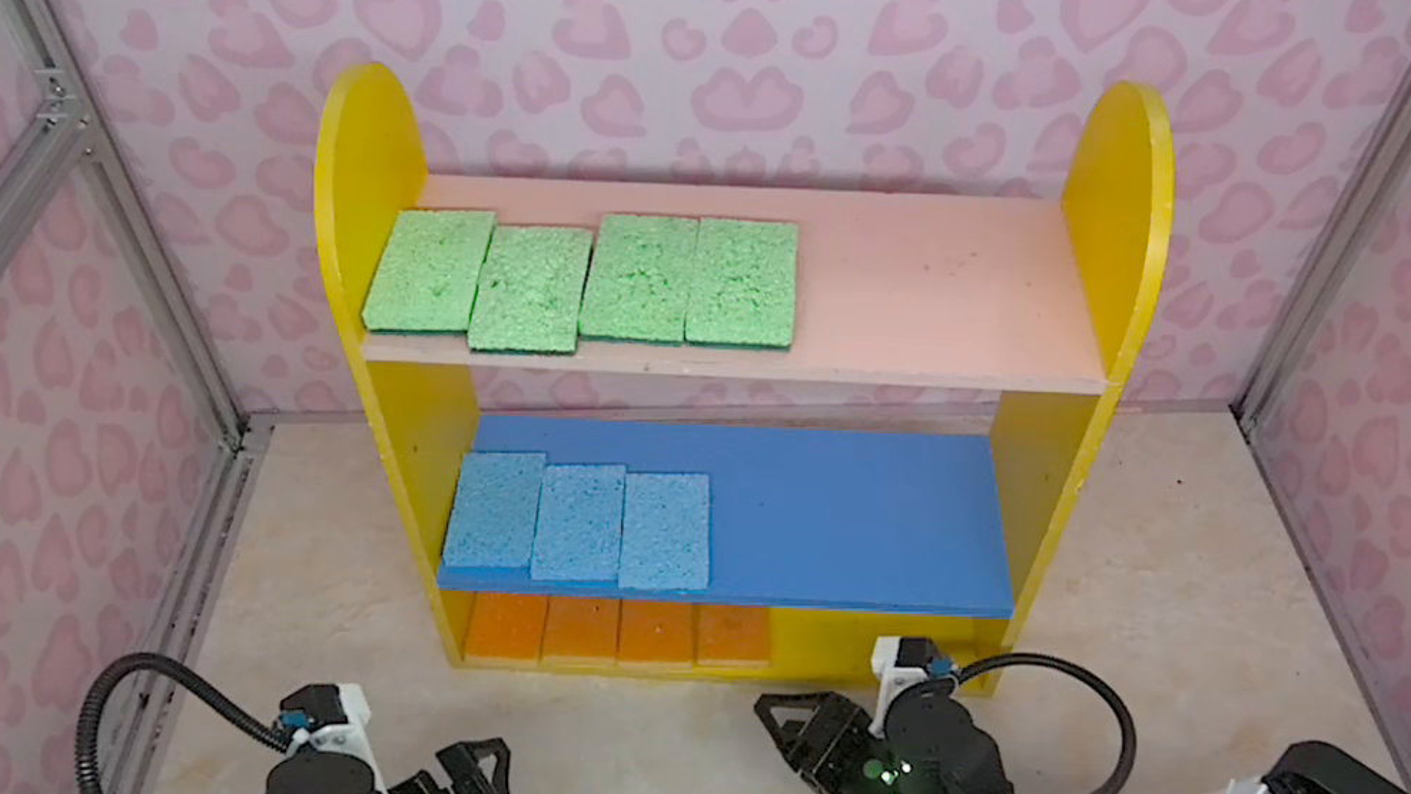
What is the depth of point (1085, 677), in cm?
83.4
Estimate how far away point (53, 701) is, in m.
0.954
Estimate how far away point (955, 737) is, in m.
0.697
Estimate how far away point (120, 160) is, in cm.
100.0
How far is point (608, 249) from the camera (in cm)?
74.4
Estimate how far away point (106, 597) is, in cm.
104.4
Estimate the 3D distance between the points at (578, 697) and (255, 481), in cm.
47.7
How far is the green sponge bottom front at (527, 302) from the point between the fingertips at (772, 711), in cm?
39.9
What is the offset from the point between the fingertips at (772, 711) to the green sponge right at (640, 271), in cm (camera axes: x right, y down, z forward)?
-10.3, -33.1, -16.7
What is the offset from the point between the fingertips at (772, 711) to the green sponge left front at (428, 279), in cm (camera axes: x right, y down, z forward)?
-24.4, -32.3, -17.5
